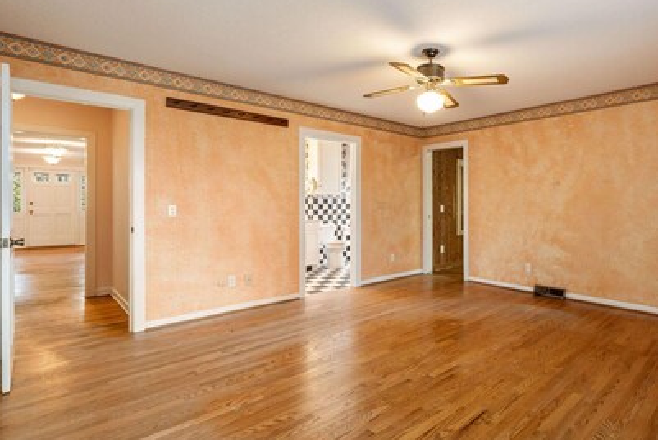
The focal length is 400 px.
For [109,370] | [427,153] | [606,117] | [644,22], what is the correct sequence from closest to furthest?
1. [644,22]
2. [109,370]
3. [606,117]
4. [427,153]

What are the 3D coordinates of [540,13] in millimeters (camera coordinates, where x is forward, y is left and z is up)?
(2262, -1351, 1314)

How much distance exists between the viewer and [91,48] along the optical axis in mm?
3596

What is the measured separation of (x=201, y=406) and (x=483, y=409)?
1586 millimetres

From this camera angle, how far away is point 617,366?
2488 millimetres

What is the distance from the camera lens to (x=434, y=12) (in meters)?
2.39

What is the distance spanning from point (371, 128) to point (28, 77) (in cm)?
345

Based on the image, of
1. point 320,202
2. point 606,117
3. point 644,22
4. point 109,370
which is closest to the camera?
point 644,22

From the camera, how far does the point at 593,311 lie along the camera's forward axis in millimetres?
3789

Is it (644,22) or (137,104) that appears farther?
(137,104)

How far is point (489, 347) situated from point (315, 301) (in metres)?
2.28

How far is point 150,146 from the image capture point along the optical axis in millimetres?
4041

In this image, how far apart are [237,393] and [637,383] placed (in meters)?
2.48

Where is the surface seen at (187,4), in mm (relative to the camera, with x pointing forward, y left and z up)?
(2638, 832, 1350)

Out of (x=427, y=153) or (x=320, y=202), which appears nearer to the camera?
(x=427, y=153)

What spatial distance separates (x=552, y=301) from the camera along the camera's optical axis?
4.24m

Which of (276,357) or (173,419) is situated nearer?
(173,419)

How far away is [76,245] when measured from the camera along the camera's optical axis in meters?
11.1

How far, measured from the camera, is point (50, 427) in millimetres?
2453

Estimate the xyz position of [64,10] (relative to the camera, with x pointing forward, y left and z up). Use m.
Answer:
(2.92, 1.65, 1.37)

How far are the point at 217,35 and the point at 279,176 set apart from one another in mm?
1901

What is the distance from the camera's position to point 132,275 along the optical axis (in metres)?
4.06

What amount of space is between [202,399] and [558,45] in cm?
340
